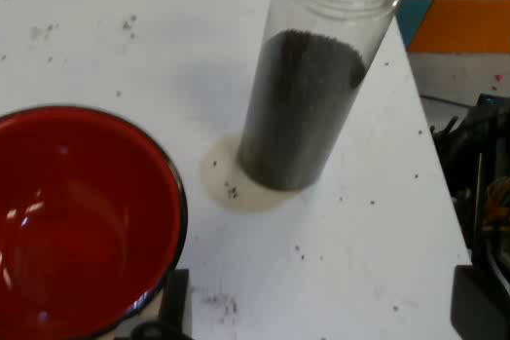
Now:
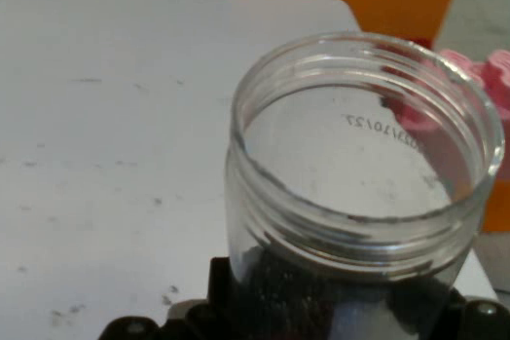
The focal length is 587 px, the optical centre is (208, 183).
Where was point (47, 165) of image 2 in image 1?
out of view
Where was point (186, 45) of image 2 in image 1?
out of view
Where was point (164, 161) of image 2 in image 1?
out of view
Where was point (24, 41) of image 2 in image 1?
out of view
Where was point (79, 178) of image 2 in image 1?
out of view
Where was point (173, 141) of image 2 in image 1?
out of view
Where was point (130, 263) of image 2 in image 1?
out of view
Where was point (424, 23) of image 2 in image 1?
out of view
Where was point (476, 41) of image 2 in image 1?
out of view
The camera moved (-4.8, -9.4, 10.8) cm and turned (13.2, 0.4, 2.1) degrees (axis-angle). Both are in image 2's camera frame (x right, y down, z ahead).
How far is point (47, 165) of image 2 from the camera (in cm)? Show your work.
In image 1: out of view, so can't triangulate
Depth by eye ≈ 49.2 cm
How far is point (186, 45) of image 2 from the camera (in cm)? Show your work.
In image 1: out of view, so can't triangulate
Depth by eye ≈ 62.5 cm
